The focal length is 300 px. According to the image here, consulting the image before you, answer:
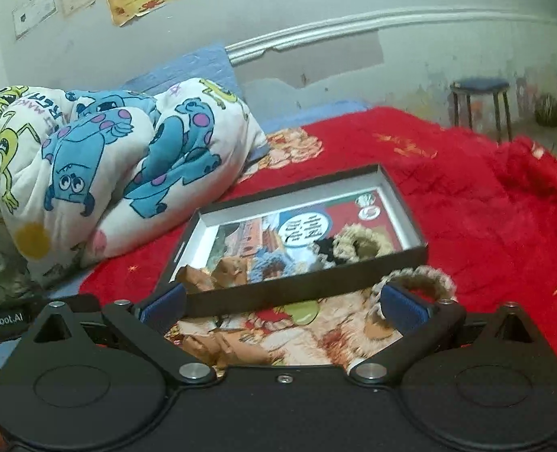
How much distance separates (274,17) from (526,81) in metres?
1.82

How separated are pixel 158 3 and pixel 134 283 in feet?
4.08

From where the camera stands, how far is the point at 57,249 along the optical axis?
49.0cm

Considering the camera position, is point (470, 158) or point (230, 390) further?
point (470, 158)

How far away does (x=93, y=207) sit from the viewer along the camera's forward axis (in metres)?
0.52

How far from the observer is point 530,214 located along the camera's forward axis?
27.8cm

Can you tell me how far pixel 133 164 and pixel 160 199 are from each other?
10.6 cm

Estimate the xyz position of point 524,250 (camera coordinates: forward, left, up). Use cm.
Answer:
(24.3, -26.5, -3.1)

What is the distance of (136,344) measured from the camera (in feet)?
0.21

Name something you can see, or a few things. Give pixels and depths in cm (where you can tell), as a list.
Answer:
- stool [481, 83]: 101.6 cm
- ball [548, 112]
- shallow black box [305, 285]: 30.8 cm
- bundled cartoon-print duvet [97, 170]: 50.4 cm
- beige scrunchie [360, 241]: 33.4 cm
- red blanket [488, 218]: 31.0 cm

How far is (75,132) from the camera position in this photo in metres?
0.51

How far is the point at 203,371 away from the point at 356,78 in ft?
4.87

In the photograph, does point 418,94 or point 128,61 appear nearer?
point 128,61

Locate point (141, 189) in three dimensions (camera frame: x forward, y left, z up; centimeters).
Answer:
(55.9, 27.5, 7.1)

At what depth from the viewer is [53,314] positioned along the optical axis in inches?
2.77

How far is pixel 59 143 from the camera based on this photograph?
1.592ft

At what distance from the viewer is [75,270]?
0.57m

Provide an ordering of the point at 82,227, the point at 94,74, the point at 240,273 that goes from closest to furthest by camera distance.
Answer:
the point at 240,273, the point at 82,227, the point at 94,74
